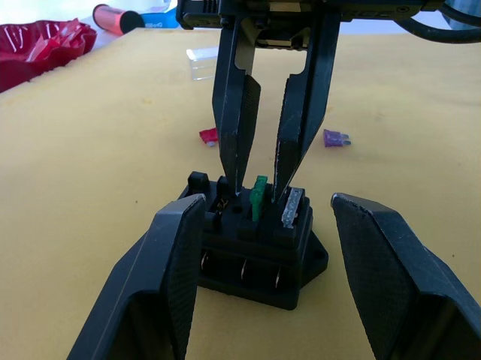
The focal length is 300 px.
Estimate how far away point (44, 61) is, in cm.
38.0
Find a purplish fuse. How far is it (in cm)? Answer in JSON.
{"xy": [336, 138], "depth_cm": 22.1}
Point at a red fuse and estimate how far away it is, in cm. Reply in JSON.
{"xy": [208, 135], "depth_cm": 23.0}
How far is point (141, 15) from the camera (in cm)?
56.2
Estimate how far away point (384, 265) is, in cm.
6.5
